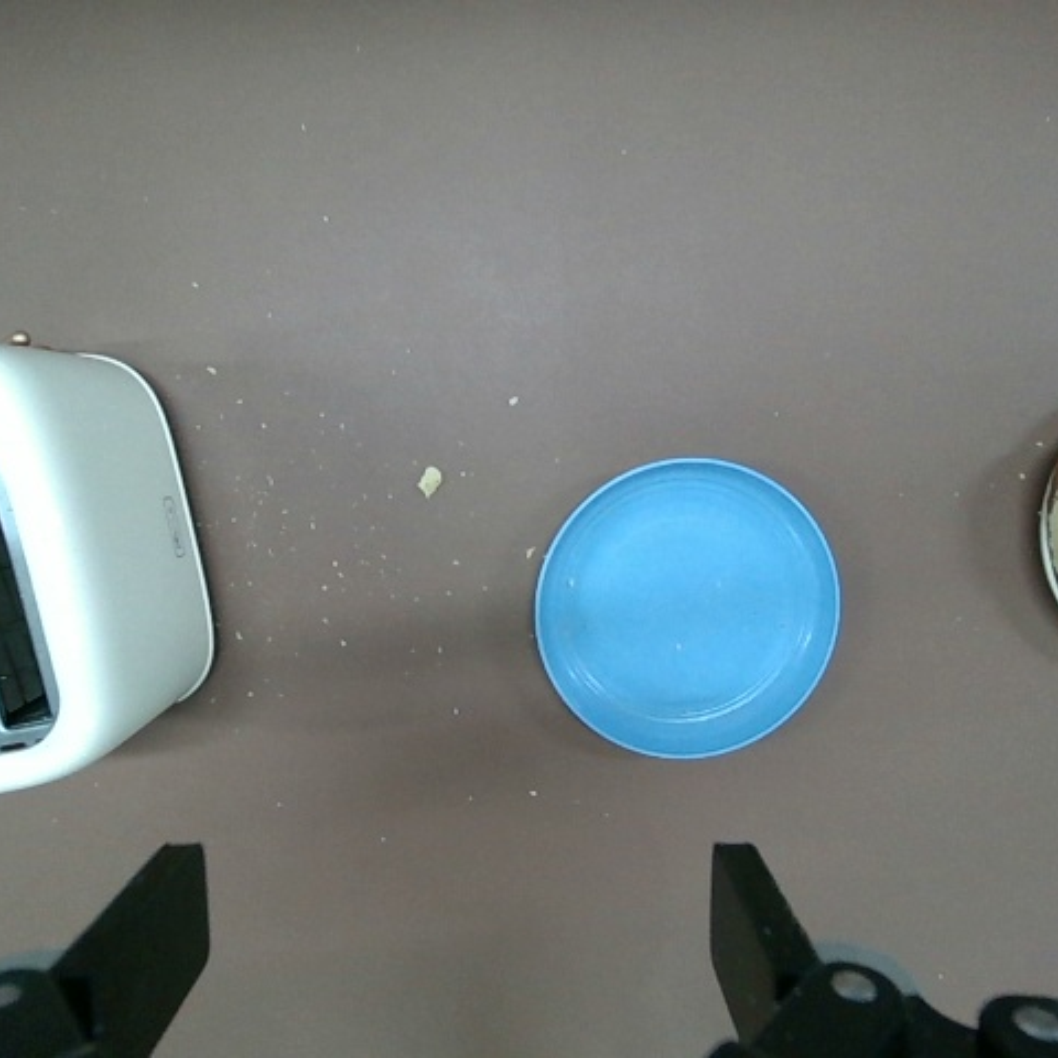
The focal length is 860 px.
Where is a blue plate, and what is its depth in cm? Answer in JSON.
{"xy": [688, 611], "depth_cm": 57.0}
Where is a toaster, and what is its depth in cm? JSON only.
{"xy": [31, 468], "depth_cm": 39.8}
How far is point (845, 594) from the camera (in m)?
0.577
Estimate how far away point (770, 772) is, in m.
0.591
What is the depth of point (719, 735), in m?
0.573
